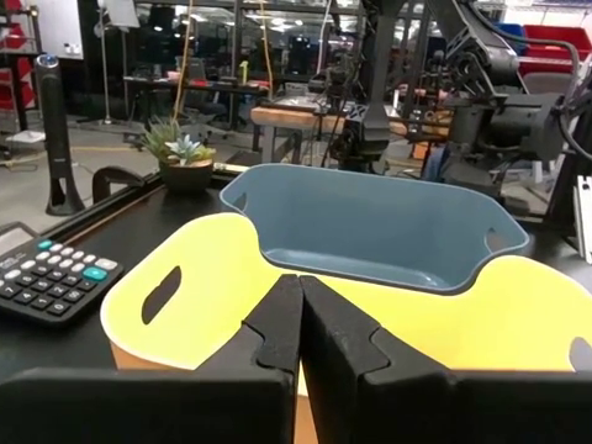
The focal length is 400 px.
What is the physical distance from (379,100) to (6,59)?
3929 millimetres

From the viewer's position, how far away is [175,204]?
72.0 centimetres

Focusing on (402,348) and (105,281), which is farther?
(105,281)

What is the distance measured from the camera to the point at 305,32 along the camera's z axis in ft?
13.358

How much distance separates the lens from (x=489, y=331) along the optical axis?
1.086 ft

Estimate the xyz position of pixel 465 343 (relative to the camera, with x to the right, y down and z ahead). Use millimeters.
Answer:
(139, 100, 339)

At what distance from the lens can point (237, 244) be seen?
347 mm

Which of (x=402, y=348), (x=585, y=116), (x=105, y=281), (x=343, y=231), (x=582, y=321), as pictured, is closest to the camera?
(x=402, y=348)

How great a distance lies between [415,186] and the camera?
20.07 inches

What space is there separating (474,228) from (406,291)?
0.617 feet

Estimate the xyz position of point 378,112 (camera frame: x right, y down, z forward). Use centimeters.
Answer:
(14.0, -18.8, 70.5)

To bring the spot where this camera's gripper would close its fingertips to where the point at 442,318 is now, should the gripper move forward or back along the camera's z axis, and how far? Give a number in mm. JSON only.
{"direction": "forward", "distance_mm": 230}

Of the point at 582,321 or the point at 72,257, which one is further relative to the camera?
the point at 72,257

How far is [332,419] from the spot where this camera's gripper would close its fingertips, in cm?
4.0

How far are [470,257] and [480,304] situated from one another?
15.5 centimetres

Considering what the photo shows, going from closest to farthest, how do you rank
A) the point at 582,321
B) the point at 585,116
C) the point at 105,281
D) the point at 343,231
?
the point at 582,321 → the point at 105,281 → the point at 343,231 → the point at 585,116

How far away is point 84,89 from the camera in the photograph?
440.2cm

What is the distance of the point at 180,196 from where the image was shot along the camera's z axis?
29.85 inches

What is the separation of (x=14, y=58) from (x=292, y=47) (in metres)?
2.589

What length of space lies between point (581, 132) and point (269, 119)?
1.682 metres

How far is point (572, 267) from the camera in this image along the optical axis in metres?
0.673

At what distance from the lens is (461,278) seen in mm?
486

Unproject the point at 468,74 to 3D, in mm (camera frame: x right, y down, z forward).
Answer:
(221, -191, 536)

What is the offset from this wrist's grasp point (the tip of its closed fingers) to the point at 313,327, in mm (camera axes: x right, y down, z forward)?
(3, 2, -26)

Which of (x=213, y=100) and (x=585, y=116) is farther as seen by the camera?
(x=213, y=100)

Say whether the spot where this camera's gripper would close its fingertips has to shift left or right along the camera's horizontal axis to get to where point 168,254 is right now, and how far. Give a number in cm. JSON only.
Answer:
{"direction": "left", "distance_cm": 9.5}

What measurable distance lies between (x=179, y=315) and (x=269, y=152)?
6.676ft
